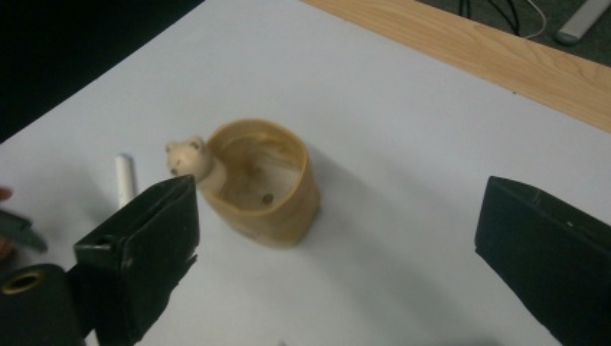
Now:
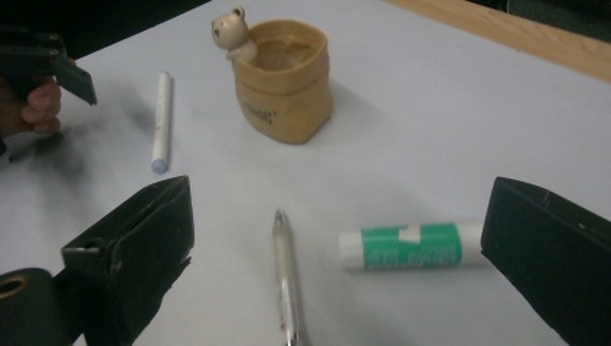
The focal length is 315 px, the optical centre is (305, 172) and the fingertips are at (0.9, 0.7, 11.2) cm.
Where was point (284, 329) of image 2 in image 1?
out of view
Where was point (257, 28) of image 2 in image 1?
[221, 133]
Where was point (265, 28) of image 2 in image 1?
[230, 130]
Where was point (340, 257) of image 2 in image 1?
out of view
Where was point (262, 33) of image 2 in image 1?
[228, 135]
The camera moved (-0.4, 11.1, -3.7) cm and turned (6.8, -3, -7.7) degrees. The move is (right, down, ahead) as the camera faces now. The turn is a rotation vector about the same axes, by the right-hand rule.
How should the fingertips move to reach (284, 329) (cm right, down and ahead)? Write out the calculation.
In image 1: out of view, so can't triangulate
Depth by eye ~ 18.7 cm
Right of the camera = (x - centre x) * depth / focal length = (284 - 305) * 18.7 / 315 = -1.2 cm
Down from the camera = (y - centre y) * depth / focal length = (329 - 172) * 18.7 / 315 = 9.3 cm
From the fingertips = (right, down, depth) - fingertips = (-1.2, 9.3, 18.7) - (0.9, 0.7, 11.2) = (-2.1, 8.6, 7.5) cm
If I closed now, would that point be between the fingertips? no
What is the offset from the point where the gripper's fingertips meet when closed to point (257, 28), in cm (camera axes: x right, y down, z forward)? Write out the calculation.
In image 1: (221, 133)
Lens distortion: small
Corrected for the turn = (221, 133) rotated by (-6.8, 3, 7.7) degrees = (242, 161)
Disparity in y = 161 - 28 = 133 px
Pixels from centre = 161 - 172 = -11 px
Depth = (focal length * move down - pixels from centre * move ahead) / disparity = (315 * 11.1 - (-11) * (-3.7)) / 133 = (3496.5 - 40.7) / 133 = 3455.8 / 133 = 26.0 cm
Right of the camera = (x - centre x) * depth / focal length = (257 - 305) * 26.0 / 315 = -4.0 cm
Down from the camera = (y - centre y) * depth / focal length = (28 - 172) * 26.0 / 315 = -11.9 cm
From the fingertips = (right, down, depth) - fingertips = (-4.0, -11.9, 26.0) - (0.9, 0.7, 11.2) = (-4.9, -12.6, 14.8) cm
If I closed now, would that point be between the fingertips? no
